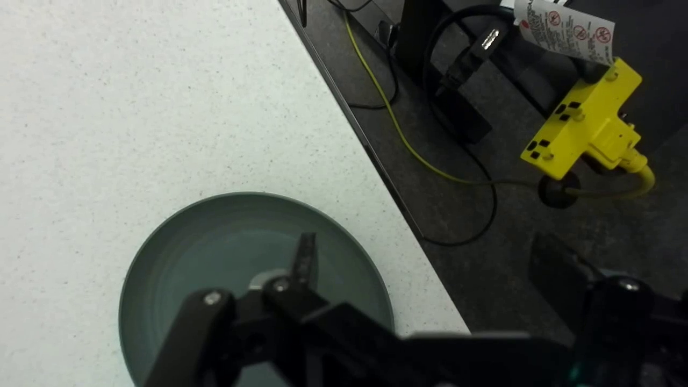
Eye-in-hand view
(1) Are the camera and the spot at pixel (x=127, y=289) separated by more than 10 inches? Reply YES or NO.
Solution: YES
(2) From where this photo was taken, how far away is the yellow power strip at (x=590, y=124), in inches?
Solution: 13.5 inches
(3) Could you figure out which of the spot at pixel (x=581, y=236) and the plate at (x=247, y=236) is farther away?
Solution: the spot at pixel (x=581, y=236)
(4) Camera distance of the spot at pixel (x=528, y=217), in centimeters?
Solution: 120.1 centimeters
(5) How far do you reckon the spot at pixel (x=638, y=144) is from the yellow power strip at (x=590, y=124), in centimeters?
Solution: 8.3 centimeters
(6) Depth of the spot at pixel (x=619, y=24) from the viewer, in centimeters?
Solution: 36.7 centimeters
